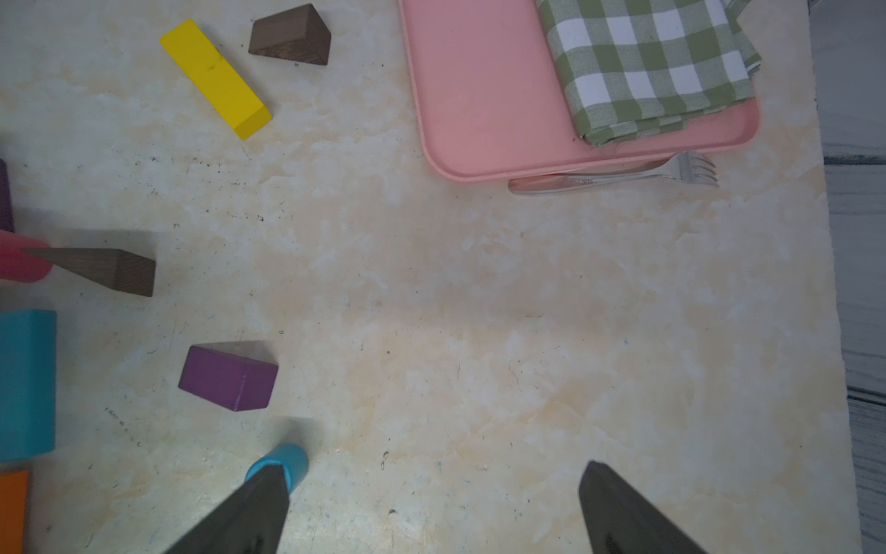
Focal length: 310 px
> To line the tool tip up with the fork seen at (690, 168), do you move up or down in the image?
Up
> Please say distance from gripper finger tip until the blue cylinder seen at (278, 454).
About 15.7 cm
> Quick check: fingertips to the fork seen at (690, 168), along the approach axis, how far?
About 22.1 cm
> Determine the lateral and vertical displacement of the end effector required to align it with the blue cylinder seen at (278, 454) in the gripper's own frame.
10.5 cm to the left, 9.0 cm down
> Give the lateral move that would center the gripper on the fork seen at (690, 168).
21.4 cm to the right
